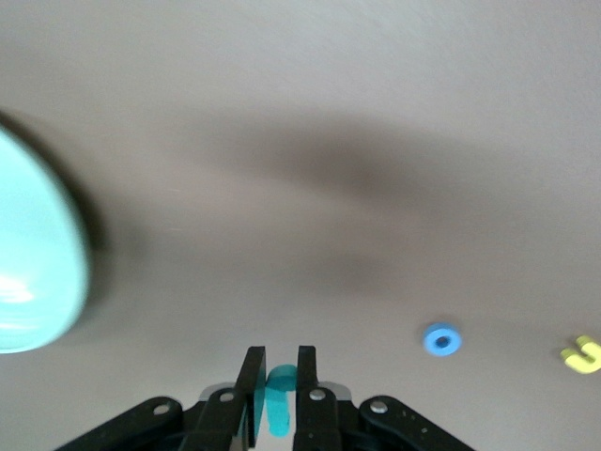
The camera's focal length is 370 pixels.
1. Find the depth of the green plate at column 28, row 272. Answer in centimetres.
approx. 27.2 cm
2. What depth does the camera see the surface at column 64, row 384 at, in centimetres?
approx. 33.2 cm
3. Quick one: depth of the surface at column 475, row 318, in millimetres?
approx. 260 mm
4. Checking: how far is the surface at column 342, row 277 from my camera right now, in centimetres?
approx. 25.8 cm
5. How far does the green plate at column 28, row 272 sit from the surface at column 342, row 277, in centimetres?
approx. 23.6 cm
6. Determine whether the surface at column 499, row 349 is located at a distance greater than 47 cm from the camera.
no
